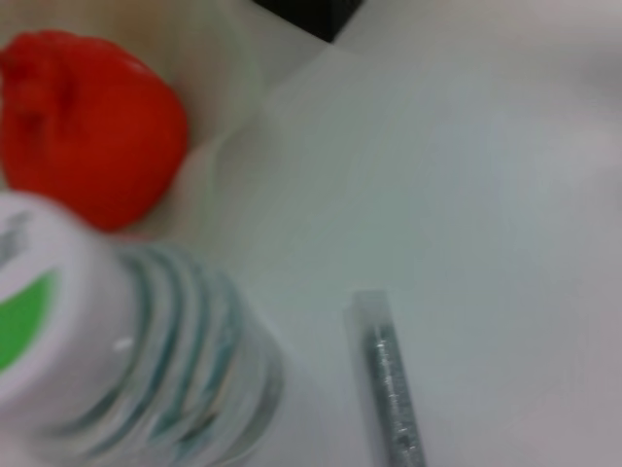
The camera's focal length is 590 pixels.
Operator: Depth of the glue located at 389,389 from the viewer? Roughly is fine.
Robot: Roughly 25 centimeters
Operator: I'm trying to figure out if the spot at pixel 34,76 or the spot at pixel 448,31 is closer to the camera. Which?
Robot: The spot at pixel 34,76
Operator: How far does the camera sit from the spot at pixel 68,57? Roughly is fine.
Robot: Roughly 25 centimeters
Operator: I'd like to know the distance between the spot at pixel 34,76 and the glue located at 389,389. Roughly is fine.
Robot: Roughly 19 centimeters
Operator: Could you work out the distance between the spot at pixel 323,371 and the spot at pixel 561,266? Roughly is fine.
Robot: Roughly 12 centimeters
